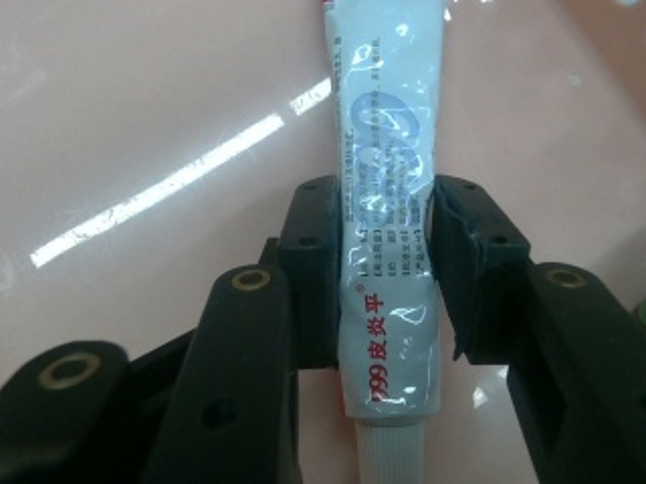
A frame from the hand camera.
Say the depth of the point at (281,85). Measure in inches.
4.4 inches

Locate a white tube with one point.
(388,200)

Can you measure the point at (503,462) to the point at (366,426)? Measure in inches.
1.5 inches

